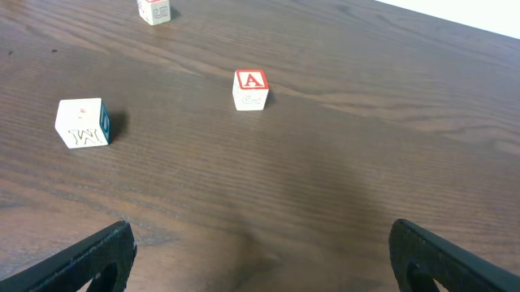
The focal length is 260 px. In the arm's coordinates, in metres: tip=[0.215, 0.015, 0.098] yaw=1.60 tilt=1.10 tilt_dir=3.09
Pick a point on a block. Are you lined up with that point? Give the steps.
Block: at (250, 88)
Where the gripper would land if lowered straight down: below the picture
Offset right in the picture ≈ 0.004 m
Offset up in the picture ≈ 0.170 m
Picture right, in the arm's axes = (cos(yaw), sin(yaw)) = (cos(1.60), sin(1.60)) = (-0.029, 1.000)
Picture up, in the arm's axes = (-sin(yaw), cos(yaw)) = (-1.000, -0.029)
Move = offset right × picture right + offset up × picture up = 0.004 × (-0.029, 1.000) + 0.170 × (-1.000, -0.029) = (-0.170, -0.001) m
New position = tip + move = (0.215, 0.015) + (-0.170, -0.001) = (0.045, 0.014) m
Distance to move = √((-0.170)² + (-0.001)²) = 0.170 m
Lined up (within 0.02 m)? 0.170 ≥ 0.02, so no
